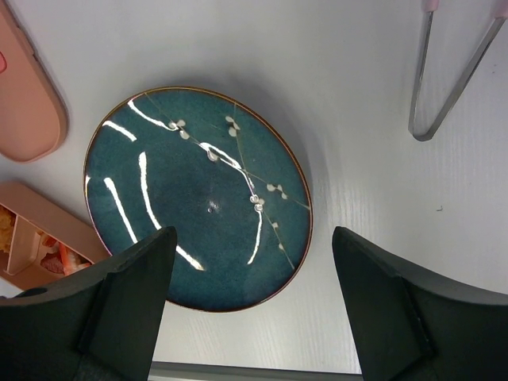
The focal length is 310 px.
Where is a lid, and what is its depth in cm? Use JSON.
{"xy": [32, 113], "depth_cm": 30.4}
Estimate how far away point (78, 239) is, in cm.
31.5
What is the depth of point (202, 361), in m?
0.381
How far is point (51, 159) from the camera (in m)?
0.325
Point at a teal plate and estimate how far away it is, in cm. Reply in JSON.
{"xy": [182, 158], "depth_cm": 27.8}
